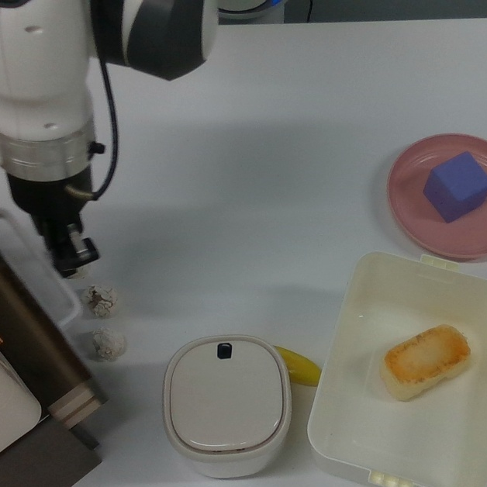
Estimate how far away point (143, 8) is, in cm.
54.3
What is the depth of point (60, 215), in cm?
63.6
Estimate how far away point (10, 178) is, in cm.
61.9
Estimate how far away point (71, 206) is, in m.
0.63
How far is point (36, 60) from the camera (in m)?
0.49
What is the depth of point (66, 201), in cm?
62.6
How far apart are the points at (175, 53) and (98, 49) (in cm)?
6.7
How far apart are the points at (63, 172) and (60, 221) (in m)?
0.07
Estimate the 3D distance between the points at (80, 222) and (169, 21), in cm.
21.3
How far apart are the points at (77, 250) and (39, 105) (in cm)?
17.3
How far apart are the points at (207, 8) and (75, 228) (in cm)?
24.1
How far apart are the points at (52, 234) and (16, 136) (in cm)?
14.7
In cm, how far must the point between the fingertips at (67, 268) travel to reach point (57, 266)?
1.6
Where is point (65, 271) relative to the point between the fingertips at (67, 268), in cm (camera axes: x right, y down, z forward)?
0.4, 0.4, -2.0
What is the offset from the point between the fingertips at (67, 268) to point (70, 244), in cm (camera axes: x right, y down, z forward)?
1.6, -2.4, -4.1
